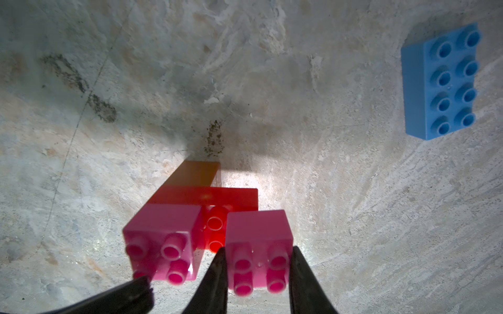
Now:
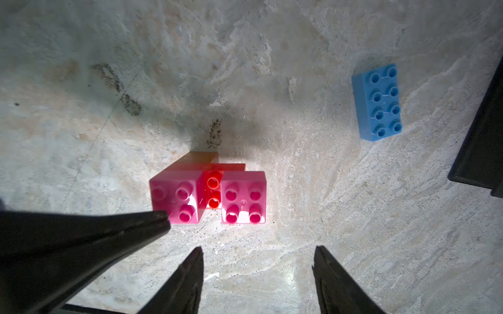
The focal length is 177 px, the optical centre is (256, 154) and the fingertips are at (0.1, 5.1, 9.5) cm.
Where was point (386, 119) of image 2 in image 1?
[451, 110]
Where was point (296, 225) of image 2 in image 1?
[318, 238]
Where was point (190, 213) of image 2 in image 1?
[183, 273]
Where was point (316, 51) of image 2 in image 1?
[351, 13]
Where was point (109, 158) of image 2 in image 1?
[89, 176]
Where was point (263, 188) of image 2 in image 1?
[289, 248]
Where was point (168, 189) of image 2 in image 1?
[152, 242]
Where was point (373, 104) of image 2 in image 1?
[435, 88]
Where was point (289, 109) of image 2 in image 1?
[310, 101]
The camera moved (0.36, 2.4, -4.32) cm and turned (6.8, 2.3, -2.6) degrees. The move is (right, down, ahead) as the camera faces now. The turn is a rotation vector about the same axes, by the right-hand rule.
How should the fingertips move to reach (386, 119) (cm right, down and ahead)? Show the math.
Same point in image 1: (451, 110)
Lens distortion: small
Corrected for the turn = (451, 110) rotated by (-6.8, -2.3, 2.6) degrees = (434, 141)
Parallax in x = 434 - 386 = 48 px
Pixels from centre = 434 - 256 = 178 px
Depth = (focal length * move right - pixels from centre * move ahead) / parallax = (177 * 0.36 - 178 * (-4.32)) / 48 = (63.72 - (-768.96)) / 48 = 832.68 / 48 = 17.3 cm
Right of the camera ≈ 12.7 cm
Down from the camera ≈ -3.2 cm
Offset = (right, down, depth) - fingertips = (12.7, -3.2, 17.3) - (0.1, 5.1, 9.5) = (12.6, -8.3, 7.8) cm
Between the fingers? no
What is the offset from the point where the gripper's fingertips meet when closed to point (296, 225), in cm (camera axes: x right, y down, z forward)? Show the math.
Same point in image 1: (318, 238)
Lens distortion: small
Corrected for the turn = (318, 238) rotated by (-6.8, -2.3, 2.6) degrees = (309, 267)
Parallax in y = 267 - 225 = 42 px
Pixels from centre = 267 - 154 = 113 px
Depth = (focal length * move down - pixels from centre * move ahead) / parallax = (177 * 2.4 - 113 * (-4.32)) / 42 = (424.8 - (-488.16)) / 42 = 912.96 / 42 = 21.7 cm
Right of the camera ≈ 4.9 cm
Down from the camera ≈ 8.1 cm
Offset = (right, down, depth) - fingertips = (4.9, 8.1, 21.7) - (0.1, 5.1, 9.5) = (4.8, 3.0, 12.2) cm
Between the fingers? no
